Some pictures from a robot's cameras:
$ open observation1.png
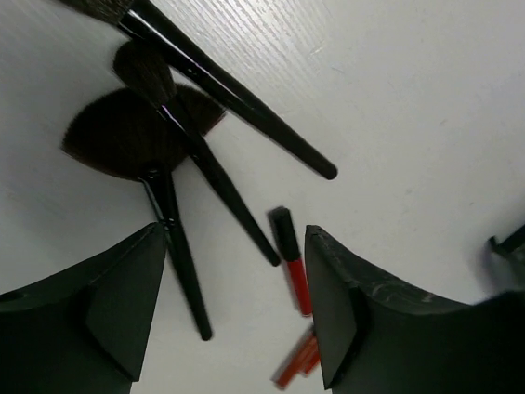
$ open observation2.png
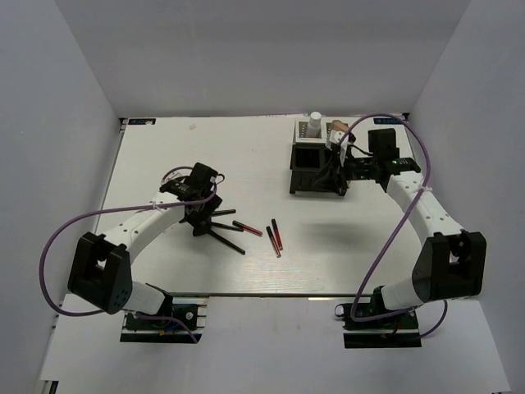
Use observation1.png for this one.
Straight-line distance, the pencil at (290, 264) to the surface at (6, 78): 198 mm.
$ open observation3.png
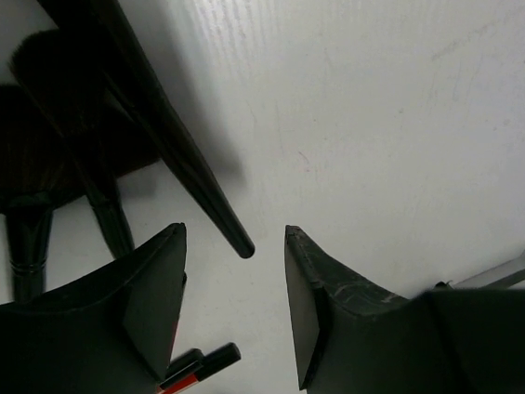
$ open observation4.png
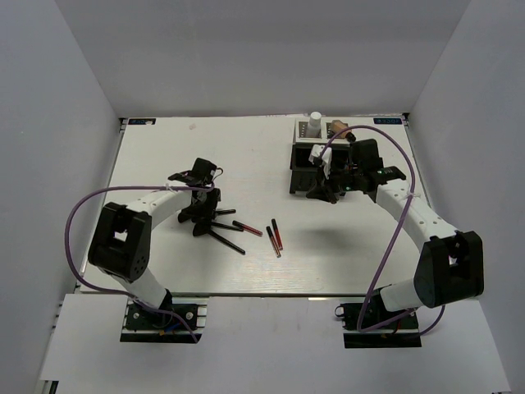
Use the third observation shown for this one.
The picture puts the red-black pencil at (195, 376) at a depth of 292 mm.
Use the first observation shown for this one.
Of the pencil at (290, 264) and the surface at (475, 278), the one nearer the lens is the pencil at (290, 264).
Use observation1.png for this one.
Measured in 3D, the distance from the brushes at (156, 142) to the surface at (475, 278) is 331 mm.
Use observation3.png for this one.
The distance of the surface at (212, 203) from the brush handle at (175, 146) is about 38 mm.
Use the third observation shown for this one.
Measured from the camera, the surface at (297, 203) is 203 mm away.
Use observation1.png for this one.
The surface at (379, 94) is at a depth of 228 mm.
